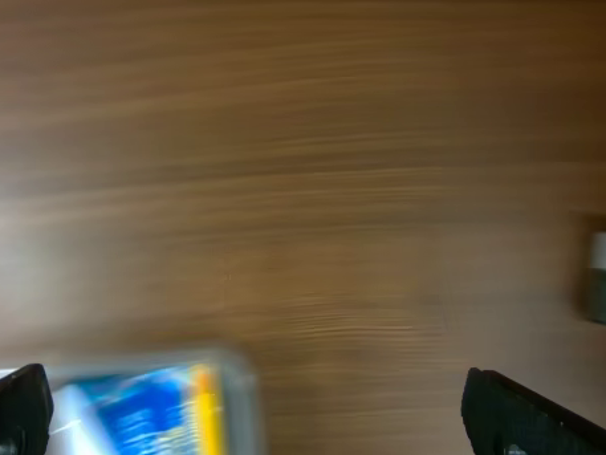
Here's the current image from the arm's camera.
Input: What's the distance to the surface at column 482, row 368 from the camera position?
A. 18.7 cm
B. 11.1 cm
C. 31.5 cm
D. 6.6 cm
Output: C
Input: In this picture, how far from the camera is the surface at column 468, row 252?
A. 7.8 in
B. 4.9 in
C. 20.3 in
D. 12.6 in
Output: D
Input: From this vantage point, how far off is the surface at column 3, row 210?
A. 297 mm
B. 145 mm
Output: A
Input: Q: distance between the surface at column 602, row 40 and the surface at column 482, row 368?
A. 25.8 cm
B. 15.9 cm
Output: A
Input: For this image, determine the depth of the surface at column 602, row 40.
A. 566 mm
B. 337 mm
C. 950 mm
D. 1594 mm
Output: B
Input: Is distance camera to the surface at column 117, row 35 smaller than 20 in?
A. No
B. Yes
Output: B
